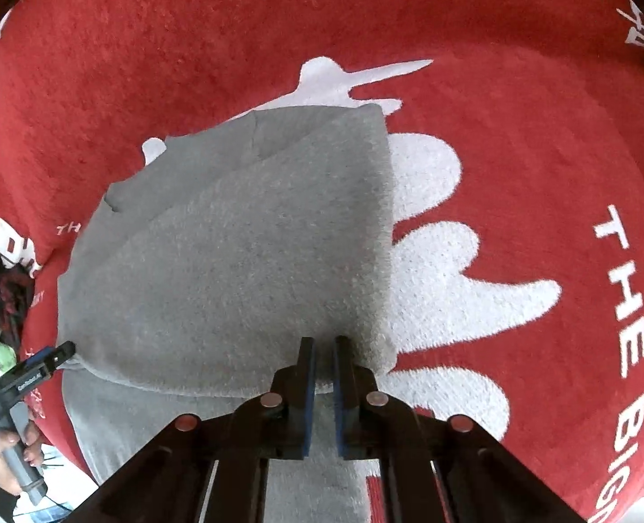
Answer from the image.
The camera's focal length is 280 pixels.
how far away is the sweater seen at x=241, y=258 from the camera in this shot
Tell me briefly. Approximately 167 millimeters.
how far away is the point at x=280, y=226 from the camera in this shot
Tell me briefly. Approximately 162 millimeters.
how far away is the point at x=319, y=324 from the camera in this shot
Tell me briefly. Approximately 134 millimeters.
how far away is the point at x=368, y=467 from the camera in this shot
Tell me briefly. Approximately 110 millimeters.
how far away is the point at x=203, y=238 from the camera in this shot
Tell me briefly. Approximately 185 millimeters.
